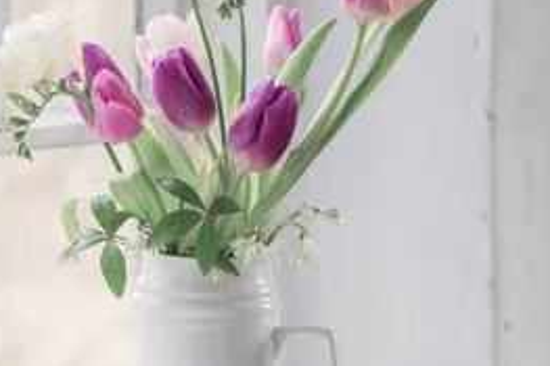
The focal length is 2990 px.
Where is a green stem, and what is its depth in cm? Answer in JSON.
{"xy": [312, 134], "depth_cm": 164.3}
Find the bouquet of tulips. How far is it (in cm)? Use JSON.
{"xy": [212, 111], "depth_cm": 158.7}
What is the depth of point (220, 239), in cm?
160.7
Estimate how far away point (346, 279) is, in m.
1.890
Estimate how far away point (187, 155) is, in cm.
164.7
